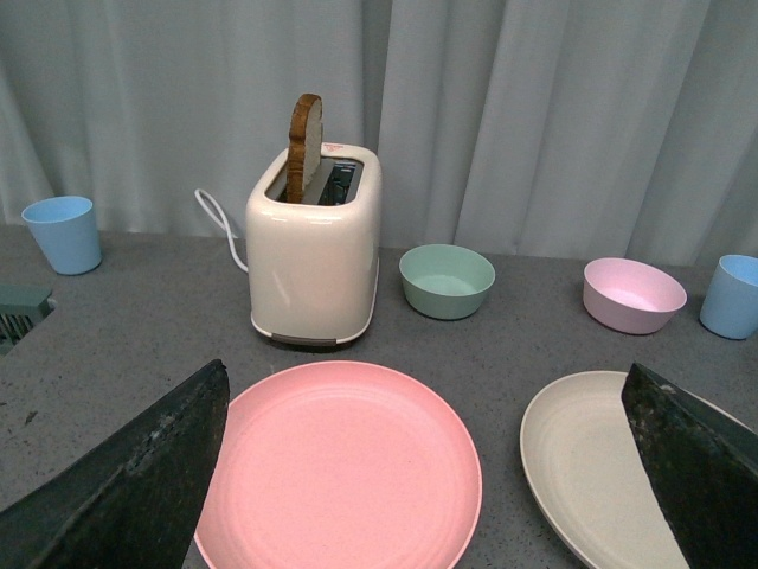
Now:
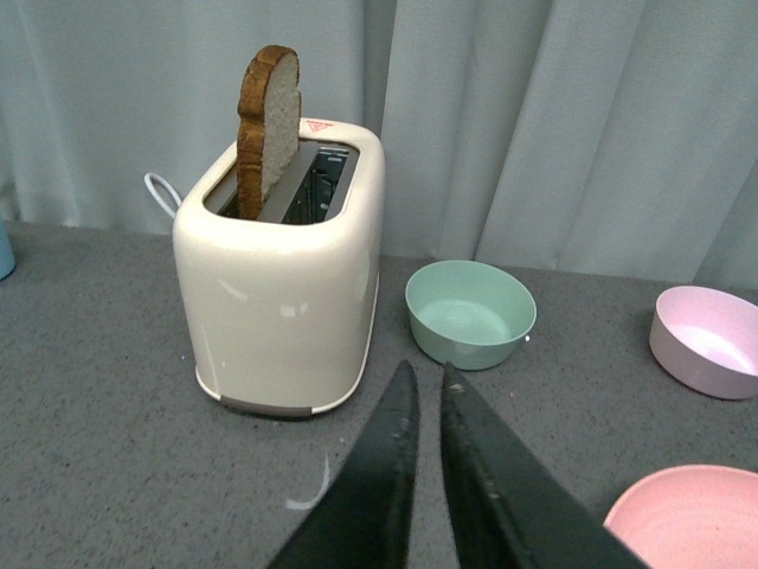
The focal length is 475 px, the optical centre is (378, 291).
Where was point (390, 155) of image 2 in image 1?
[385, 168]
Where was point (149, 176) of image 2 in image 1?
[199, 191]
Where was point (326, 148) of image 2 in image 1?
[339, 163]
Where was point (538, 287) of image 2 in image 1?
[501, 266]
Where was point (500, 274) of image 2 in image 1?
[470, 253]
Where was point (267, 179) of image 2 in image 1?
[304, 181]
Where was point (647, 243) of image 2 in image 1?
[584, 231]
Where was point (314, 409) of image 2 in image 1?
[338, 340]
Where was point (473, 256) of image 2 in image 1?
[450, 244]
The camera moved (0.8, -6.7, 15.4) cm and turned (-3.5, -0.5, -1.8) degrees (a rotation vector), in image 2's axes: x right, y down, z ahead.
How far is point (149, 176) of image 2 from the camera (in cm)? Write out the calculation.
Same point in image 1: (199, 191)
Lens distortion: small
Corrected for the turn = (199, 191) rotated by (3.5, 0.5, 1.8) degrees = (205, 155)
Disparity in x = 205 - 149 = 56 px
Pixels from centre = 205 - 378 = -173 px
Depth = (focal length * move right - pixels from centre * move ahead) / disparity = (475 * 0.8 - (-173) * 15.4) / 56 = (380 - (-2664.2)) / 56 = 3044.2 / 56 = 54.4 cm
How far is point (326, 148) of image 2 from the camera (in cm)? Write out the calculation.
Same point in image 1: (339, 163)
Lens distortion: small
Corrected for the turn = (339, 163) rotated by (3.5, 0.5, 1.8) degrees = (347, 130)
Disparity in x = 347 - 326 = 21 px
Pixels from centre = 347 - 378 = -31 px
Depth = (focal length * move right - pixels from centre * move ahead) / disparity = (475 * 0.8 - (-31) * 15.4) / 21 = (380 - (-477.4)) / 21 = 857.4 / 21 = 40.8 cm
